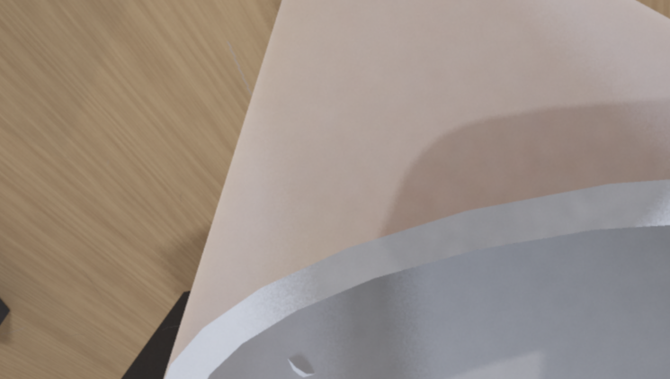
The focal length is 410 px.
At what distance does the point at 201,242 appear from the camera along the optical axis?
18.5 cm

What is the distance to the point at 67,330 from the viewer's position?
0.775ft

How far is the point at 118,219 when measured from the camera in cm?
17.5

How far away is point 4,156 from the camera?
0.502ft

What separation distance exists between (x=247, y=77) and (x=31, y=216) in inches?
4.78

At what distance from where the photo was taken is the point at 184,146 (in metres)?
0.15

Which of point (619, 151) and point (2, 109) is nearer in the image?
point (619, 151)

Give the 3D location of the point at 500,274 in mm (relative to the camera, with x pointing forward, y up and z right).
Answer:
(92, -18, 36)

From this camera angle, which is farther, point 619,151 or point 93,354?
point 93,354

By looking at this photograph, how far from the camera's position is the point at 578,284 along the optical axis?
0.08 m

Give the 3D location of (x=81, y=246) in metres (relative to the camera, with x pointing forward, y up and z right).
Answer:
(0.187, -0.026, -0.118)

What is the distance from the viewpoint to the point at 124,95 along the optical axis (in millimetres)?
136

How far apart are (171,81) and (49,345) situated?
212mm

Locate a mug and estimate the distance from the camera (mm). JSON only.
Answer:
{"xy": [445, 166], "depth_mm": 23}

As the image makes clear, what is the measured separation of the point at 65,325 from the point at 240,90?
7.57 inches

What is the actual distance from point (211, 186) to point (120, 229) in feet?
0.17

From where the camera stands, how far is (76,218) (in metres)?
0.17
